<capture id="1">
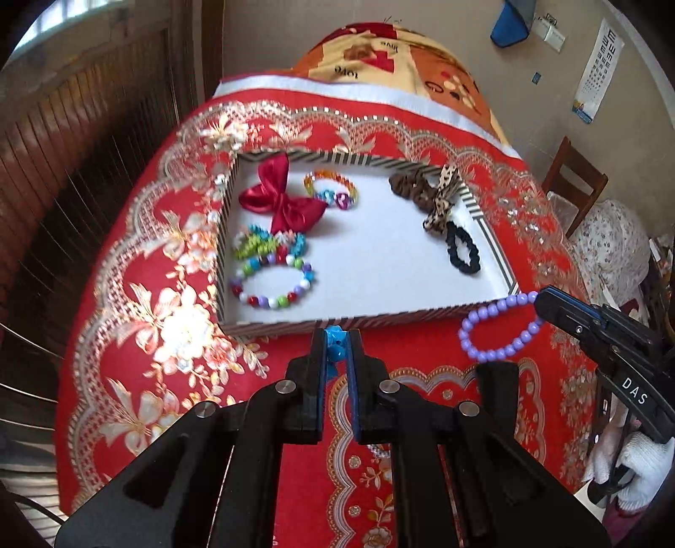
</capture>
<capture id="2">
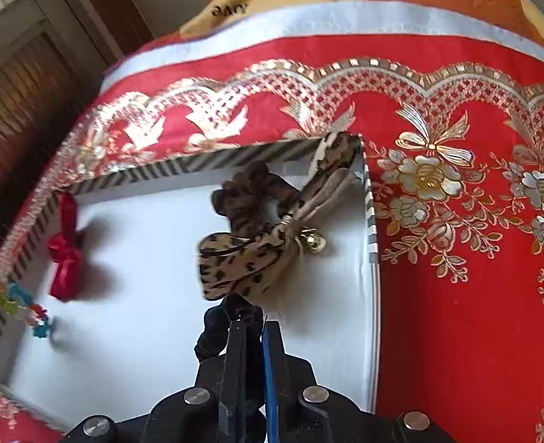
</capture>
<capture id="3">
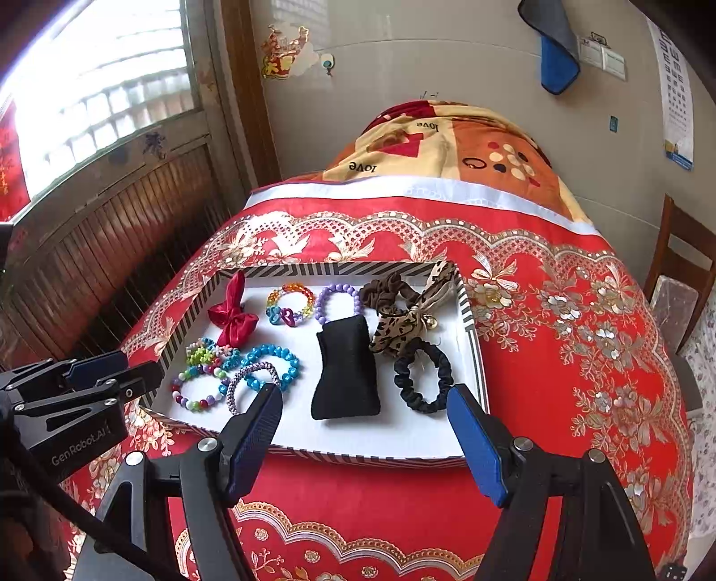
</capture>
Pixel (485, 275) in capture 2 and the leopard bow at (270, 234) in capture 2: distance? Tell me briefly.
roughly 143 millimeters

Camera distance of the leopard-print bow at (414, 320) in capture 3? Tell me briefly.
About 279 millimeters from the camera.

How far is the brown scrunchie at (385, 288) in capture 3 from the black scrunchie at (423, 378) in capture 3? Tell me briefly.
Close to 115 millimeters.

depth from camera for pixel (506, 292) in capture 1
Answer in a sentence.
I'd say 281 millimeters.

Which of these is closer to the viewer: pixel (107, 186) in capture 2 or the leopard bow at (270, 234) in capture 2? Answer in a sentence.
That would be the leopard bow at (270, 234) in capture 2.

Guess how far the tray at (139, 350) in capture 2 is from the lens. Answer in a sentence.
It's about 202 millimeters away.

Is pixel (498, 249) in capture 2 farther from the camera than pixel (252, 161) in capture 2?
no

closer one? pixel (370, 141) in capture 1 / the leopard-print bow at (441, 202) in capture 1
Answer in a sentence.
The leopard-print bow at (441, 202) in capture 1 is nearer the lens.

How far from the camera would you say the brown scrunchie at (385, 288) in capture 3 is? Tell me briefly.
Estimated at 317 millimeters.

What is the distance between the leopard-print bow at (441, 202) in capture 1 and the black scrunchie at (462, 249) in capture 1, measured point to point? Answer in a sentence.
My estimate is 76 millimeters.

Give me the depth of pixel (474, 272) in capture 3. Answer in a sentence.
Its depth is about 358 millimeters.

